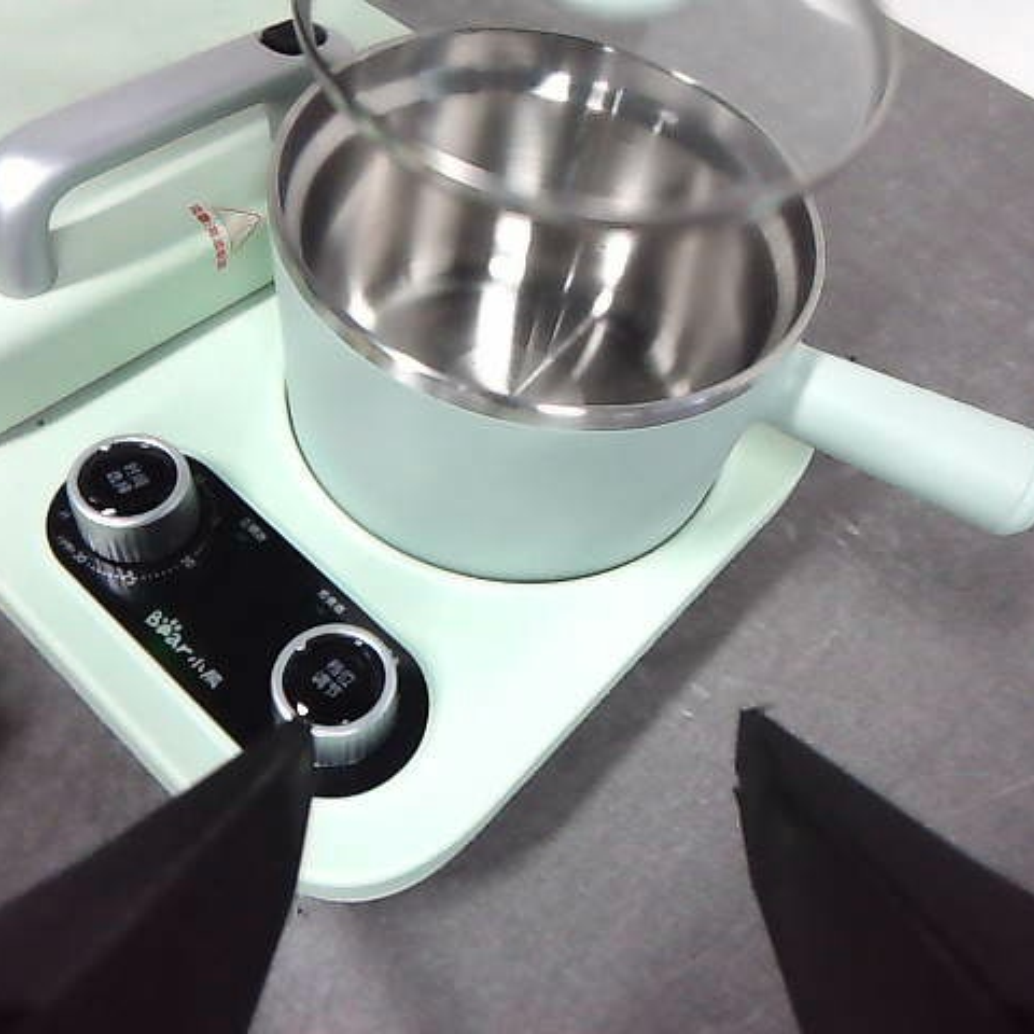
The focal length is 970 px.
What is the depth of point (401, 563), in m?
0.299
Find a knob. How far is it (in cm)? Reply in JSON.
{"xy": [130, 485], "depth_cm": 27.6}
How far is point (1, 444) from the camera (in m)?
0.299
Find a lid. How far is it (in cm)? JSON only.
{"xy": [701, 108], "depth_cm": 29.9}
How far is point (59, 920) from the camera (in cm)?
7.7
